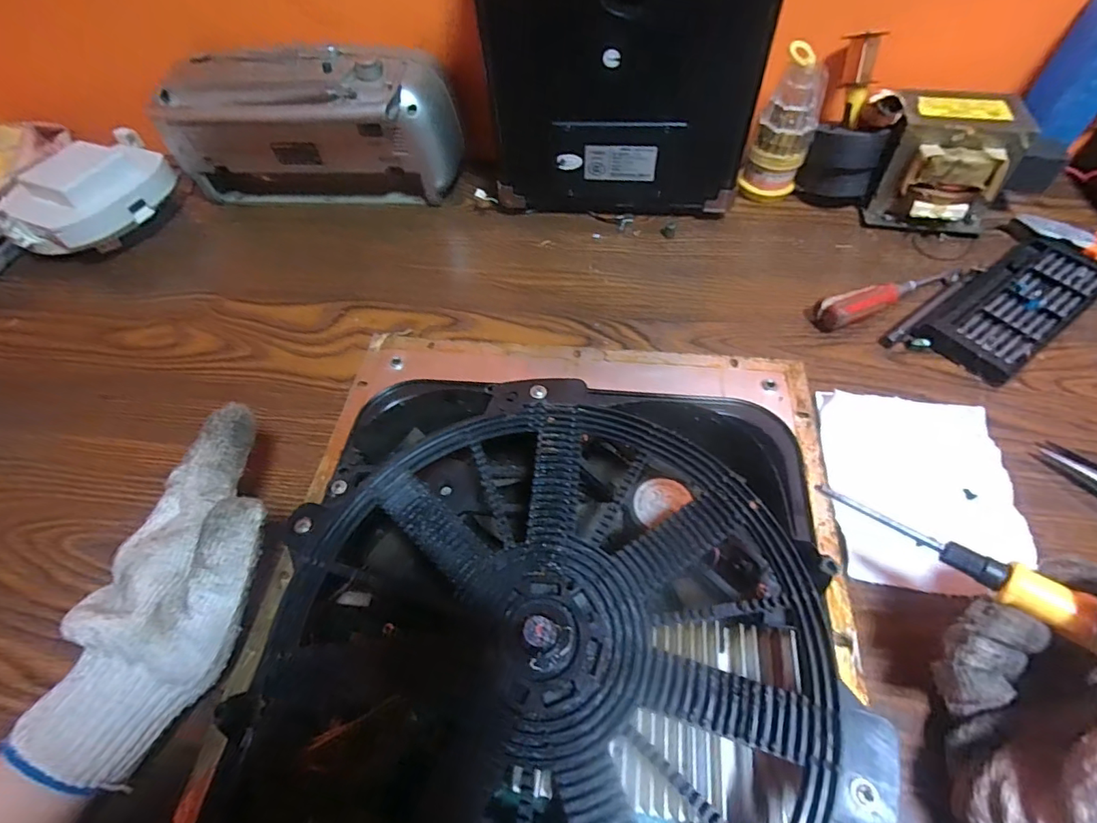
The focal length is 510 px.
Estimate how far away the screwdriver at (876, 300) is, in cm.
39.0
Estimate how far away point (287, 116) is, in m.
0.43
